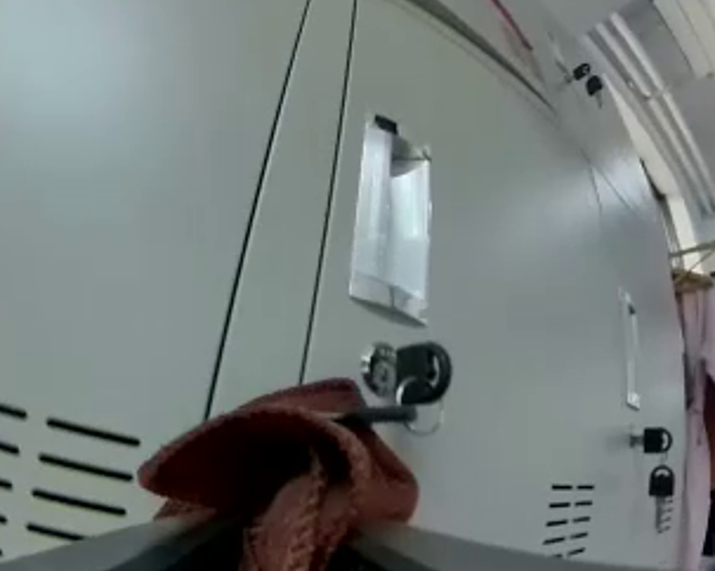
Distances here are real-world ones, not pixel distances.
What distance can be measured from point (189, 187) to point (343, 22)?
16.8 cm

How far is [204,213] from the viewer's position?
4.78 inches

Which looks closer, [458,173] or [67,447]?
[67,447]

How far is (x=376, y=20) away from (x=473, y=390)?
24.6 centimetres

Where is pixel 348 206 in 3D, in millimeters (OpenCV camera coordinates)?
(-3, -35, 160)

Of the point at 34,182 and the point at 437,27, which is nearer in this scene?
the point at 34,182

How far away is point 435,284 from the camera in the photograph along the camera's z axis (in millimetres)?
177

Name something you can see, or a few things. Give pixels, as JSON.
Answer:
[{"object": "reddish-brown knitted cloth", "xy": [279, 454]}]

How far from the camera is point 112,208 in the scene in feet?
0.336

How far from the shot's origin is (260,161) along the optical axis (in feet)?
0.464

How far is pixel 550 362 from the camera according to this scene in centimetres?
22.1

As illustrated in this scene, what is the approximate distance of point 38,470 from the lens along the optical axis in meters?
0.067

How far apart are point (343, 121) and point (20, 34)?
0.521 feet

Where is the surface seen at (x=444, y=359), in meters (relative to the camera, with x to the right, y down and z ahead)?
(0.030, 0.024, 0.121)

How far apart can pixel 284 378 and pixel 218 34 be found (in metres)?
0.168

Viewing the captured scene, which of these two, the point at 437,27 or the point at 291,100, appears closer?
the point at 291,100

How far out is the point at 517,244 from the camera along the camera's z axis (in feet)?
0.762

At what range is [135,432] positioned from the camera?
0.088 m
